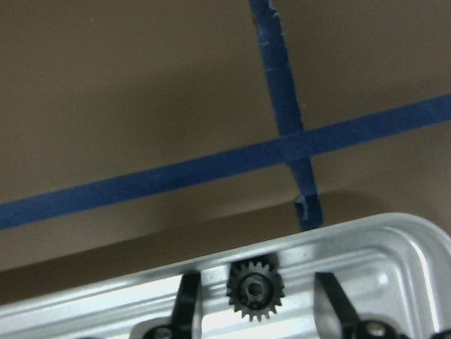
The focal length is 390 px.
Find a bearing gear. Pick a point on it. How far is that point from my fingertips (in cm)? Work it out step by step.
Where the fingertips would meet: pixel (258, 296), depth ≈ 16.0 cm
Bearing gear: pixel (255, 285), depth ≈ 14.8 cm
Ahead = object depth - fingertip depth = 14.8 - 16.0 = -1.2 cm
Right of the fingertips ≈ -0.2 cm
Down from the fingertips ≈ -0.8 cm
Straight-line distance = √(ahead² + right² + down²) = √((-1.2)² + (-0.2)² + (-0.8)²) = 1.5 cm
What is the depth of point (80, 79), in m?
0.152
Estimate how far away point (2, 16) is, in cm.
14.9
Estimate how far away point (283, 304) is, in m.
0.158
